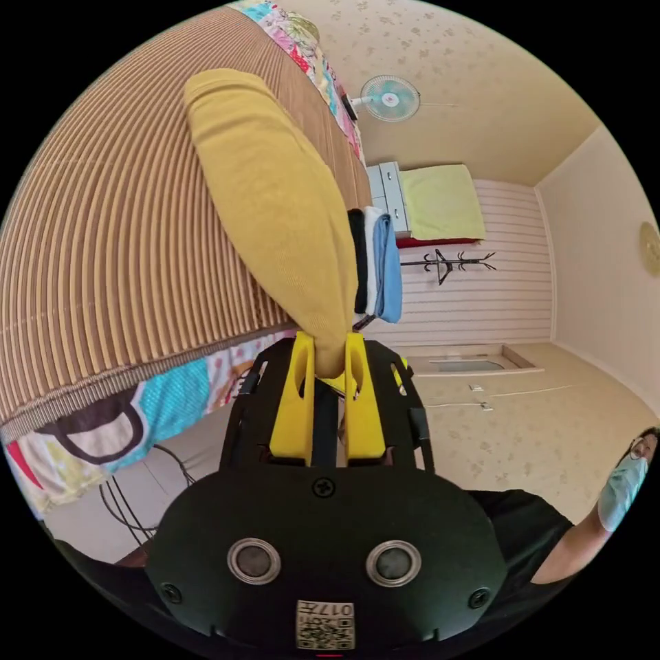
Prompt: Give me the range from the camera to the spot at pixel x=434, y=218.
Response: around 163.8 cm

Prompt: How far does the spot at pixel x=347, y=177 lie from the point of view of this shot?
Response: around 54.2 cm

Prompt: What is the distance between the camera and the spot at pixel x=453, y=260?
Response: around 181.2 cm

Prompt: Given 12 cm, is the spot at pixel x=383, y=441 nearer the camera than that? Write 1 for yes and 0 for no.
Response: 1

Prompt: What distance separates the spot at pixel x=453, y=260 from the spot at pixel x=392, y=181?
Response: around 106.3 cm

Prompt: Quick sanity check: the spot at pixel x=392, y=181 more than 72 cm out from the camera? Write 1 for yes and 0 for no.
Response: 1

